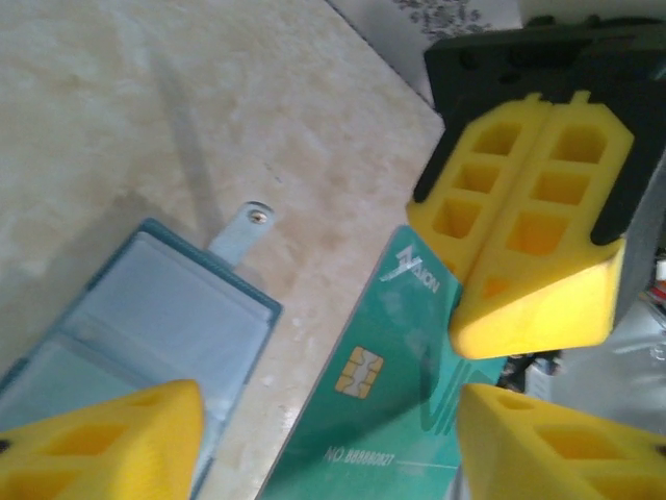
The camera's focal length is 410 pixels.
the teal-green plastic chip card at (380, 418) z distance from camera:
8.4 cm.
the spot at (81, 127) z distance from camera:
25.6 cm.
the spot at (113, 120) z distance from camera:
27.2 cm.
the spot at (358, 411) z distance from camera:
7.9 cm.
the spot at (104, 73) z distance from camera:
28.4 cm.
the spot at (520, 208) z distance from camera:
9.4 cm.
